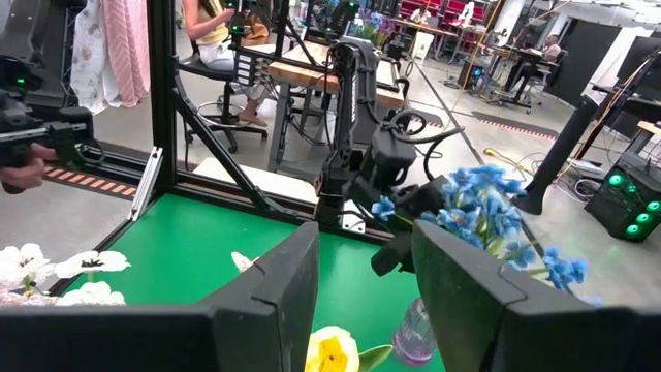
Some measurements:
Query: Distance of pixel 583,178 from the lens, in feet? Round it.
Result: 12 feet.
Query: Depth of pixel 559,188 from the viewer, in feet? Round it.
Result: 11 feet.
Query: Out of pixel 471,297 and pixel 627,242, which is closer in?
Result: Pixel 471,297.
